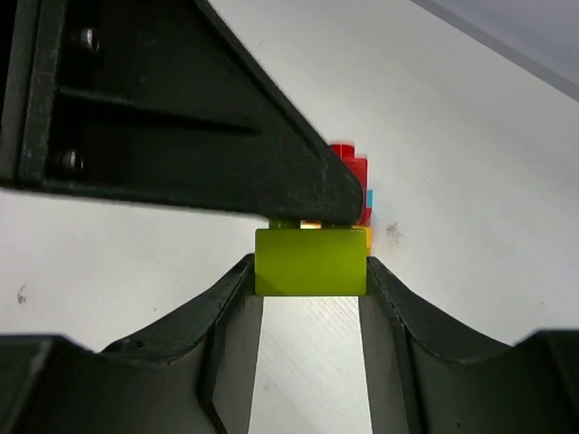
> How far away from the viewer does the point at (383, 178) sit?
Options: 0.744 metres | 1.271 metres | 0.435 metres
0.435 metres
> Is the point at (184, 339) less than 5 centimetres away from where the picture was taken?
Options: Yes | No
No
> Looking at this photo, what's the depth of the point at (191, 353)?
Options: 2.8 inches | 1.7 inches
2.8 inches
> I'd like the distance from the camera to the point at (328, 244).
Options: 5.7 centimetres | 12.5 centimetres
12.5 centimetres
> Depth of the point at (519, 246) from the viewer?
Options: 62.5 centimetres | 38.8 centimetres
38.8 centimetres
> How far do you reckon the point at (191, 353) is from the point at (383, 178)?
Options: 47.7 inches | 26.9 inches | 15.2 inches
15.2 inches
